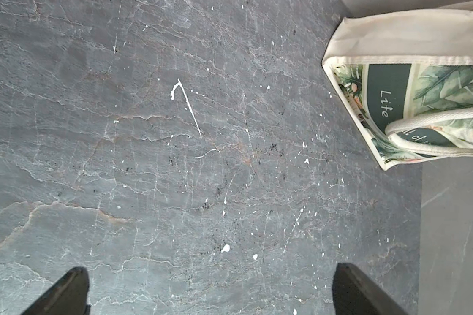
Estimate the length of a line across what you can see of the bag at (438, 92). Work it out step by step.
Real size ≈ 22.3 cm
Edge pixels: (425, 9), (449, 156)
Size in the image = √((449 − 425)² + (156 − 9)²) = 149 px
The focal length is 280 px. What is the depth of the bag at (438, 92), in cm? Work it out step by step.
Depth = focal length × real size / size in the image = 280 × 22.3 / 149 = 41.9 cm
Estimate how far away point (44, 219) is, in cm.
23.0
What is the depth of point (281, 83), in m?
0.43
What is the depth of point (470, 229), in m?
0.69
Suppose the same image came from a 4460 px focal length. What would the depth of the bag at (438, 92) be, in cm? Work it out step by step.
Depth = focal length × real size / size in the image = 4460 × 22.3 / 149 = 667.5 cm
